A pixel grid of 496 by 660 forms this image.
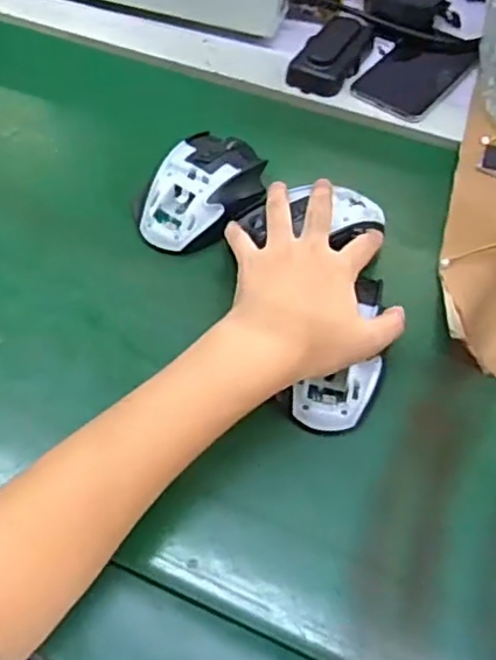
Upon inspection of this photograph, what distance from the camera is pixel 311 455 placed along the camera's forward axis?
0.44 meters

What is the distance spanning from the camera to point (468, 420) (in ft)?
1.48

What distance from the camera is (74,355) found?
45.4 cm

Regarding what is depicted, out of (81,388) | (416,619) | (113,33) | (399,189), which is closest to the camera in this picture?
(416,619)

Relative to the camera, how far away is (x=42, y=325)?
0.47 meters

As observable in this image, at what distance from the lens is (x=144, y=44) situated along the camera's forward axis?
0.65 metres

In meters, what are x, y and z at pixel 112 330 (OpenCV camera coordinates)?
(-0.090, -0.001, 0.468)

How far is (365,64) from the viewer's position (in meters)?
0.66

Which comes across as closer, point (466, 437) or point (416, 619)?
point (416, 619)

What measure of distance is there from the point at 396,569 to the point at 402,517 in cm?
2.8

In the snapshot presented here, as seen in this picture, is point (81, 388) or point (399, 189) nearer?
point (81, 388)

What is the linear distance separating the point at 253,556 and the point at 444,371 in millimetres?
163

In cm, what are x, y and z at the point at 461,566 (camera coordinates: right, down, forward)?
(11.5, 12.5, 41.7)

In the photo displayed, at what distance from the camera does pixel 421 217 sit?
0.55 metres

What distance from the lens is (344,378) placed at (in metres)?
0.44

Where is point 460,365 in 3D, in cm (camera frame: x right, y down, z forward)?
(13.3, 2.0, 46.5)

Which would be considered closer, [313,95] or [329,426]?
[329,426]

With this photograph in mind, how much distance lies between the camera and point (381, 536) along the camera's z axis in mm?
424

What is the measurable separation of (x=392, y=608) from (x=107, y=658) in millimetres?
150

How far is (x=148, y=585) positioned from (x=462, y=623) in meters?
0.16

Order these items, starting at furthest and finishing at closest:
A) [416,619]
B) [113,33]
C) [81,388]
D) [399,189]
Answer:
[113,33] → [399,189] → [81,388] → [416,619]

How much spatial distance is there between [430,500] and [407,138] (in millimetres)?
311

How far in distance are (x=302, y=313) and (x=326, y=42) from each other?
0.34m
